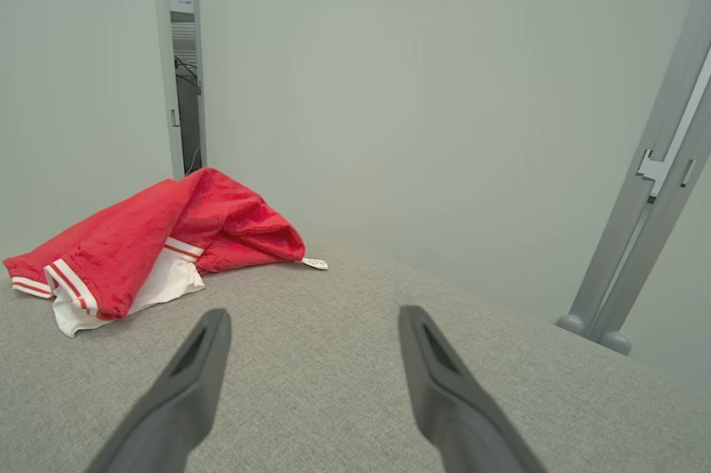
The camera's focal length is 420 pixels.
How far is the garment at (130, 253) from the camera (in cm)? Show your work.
Actual span ≈ 27.4 cm
Edges: (21, 290), (269, 207)
Span in pixels = √((269 − 21)² + (290 − 207)²) = 262 px
Depth = focal length × actual span ÷ span in pixels = 420 × 27.4 ÷ 262 = 43.9 cm
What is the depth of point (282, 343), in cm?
34.4
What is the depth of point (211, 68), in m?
1.09
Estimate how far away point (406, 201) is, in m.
0.82
